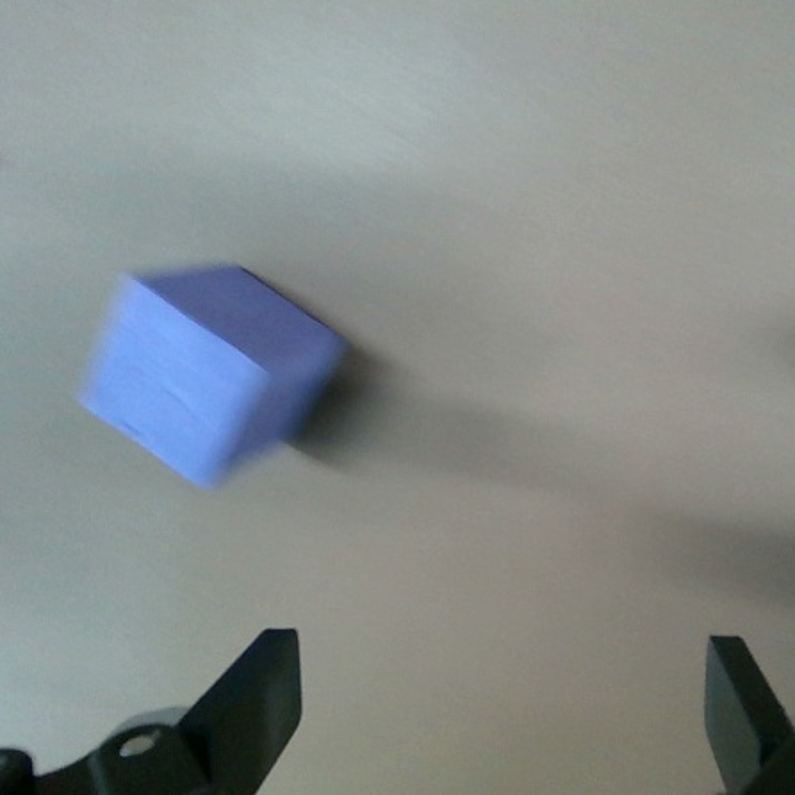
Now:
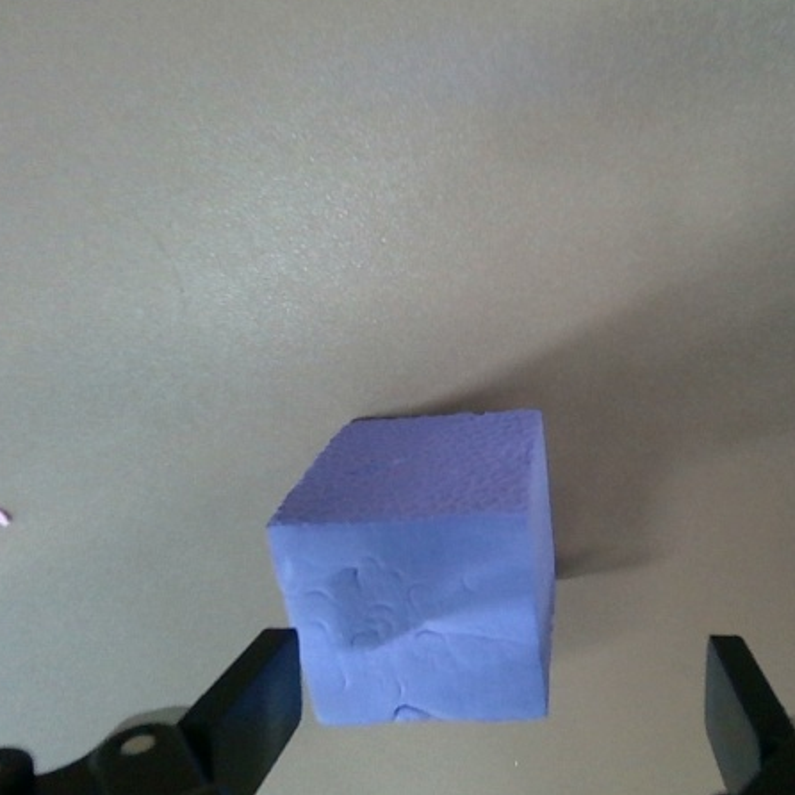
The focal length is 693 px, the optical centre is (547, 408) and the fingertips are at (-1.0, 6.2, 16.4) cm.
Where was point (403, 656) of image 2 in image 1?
[147, 395]
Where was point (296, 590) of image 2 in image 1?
[118, 319]
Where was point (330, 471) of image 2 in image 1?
[194, 279]
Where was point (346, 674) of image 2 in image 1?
[108, 379]
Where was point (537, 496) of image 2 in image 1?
[291, 376]
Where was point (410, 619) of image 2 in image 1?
[166, 379]
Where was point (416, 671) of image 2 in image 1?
[147, 407]
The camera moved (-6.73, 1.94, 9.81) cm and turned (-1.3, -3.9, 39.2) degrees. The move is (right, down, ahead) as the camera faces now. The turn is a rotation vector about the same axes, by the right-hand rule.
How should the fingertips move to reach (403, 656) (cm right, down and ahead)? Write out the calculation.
Same point in image 1: (147, 395)
Lens distortion: small
With the camera's turn undone = (147, 395) rotated by (1.3, 3.9, -39.2) degrees = (278, 612)
Shift in x = 278 - 403 = -125 px
Pixels from centre = 278 - 547 = -269 px
Depth = (focal length · move right - pixels from centre · move ahead) / shift = (693 · (-6.73) - (-269) · 9.81) / (-125) = (-4663.89 - (-2638.89)) / (-125) = -2025 / (-125) = 16.2 cm
Right of the camera = (x - centre x) · depth / focal length = (403 - 547) · 16.2 / 693 = -3.4 cm
Down from the camera = (y - centre y) · depth / focal length = (656 - 408) · 16.2 / 693 = 5.8 cm
Offset = (right, down, depth) - fingertips = (-3.4, 5.8, 16.2) - (-1.0, 6.2, 16.4) = (-2.4, -0.4, -0.2) cm
Between the fingers? maybe
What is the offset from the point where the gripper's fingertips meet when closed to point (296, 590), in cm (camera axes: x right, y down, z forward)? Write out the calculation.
Same point in image 1: (118, 319)
Lens distortion: small
With the camera's turn undone = (118, 319) rotated by (1.3, 3.9, -39.2) degrees = (211, 573)
Shift in x = 211 - 296 = -85 px
Pixels from centre = 211 - 547 = -336 px
Depth = (focal length · move right - pixels from centre · move ahead) / shift = (693 · (-6.73) - (-336) · 9.81) / (-85) = (-4663.89 - (-3296.16)) / (-85) = -1367.73 / (-85) = 16.1 cm
Right of the camera = (x - centre x) · depth / focal length = (296 - 547) · 16.1 / 693 = -5.8 cm
Down from the camera = (y - centre y) · depth / focal length = (590 - 408) · 16.1 / 693 = 4.2 cm
Offset = (right, down, depth) - fingertips = (-5.8, 4.2, 16.1) - (-1.0, 6.2, 16.4) = (-4.8, -2.0, -0.3) cm
Between the fingers? no
